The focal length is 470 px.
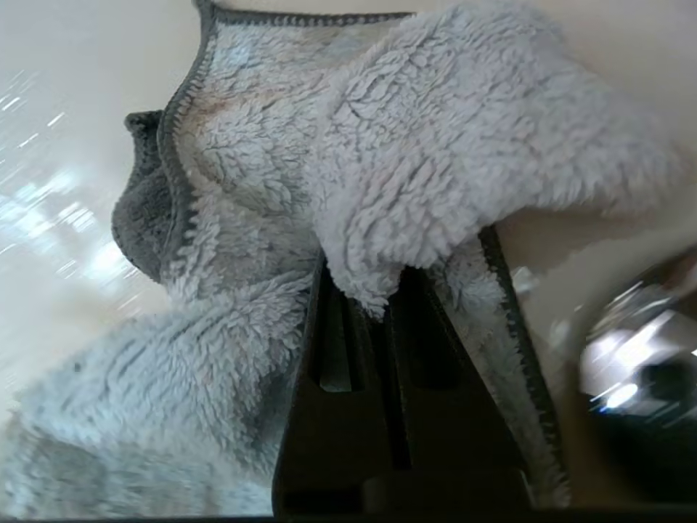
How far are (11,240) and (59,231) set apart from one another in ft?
0.048

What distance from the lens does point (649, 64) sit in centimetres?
9.5

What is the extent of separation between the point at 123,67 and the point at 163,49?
0.042ft

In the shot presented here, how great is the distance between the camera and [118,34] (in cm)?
13.1

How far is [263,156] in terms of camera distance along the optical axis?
119 mm

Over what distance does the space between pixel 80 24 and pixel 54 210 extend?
5.4 centimetres

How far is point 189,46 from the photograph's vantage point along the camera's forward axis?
129mm

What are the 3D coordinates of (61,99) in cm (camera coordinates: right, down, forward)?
(-8.3, -4.7, 13.2)

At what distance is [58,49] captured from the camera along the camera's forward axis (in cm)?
13.3

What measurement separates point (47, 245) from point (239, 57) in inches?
3.07

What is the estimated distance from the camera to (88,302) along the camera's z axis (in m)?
0.135

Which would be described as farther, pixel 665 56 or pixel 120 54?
pixel 120 54

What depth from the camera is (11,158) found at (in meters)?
0.132

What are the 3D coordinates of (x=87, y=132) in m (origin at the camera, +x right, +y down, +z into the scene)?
(-0.075, -0.037, 0.132)

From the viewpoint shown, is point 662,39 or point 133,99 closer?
point 662,39

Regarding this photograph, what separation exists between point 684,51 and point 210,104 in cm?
10.6

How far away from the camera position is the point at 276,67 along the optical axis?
12.3 cm

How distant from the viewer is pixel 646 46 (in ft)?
0.312

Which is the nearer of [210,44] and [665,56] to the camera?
[665,56]

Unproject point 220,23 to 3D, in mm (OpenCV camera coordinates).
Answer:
(-35, -65, 126)
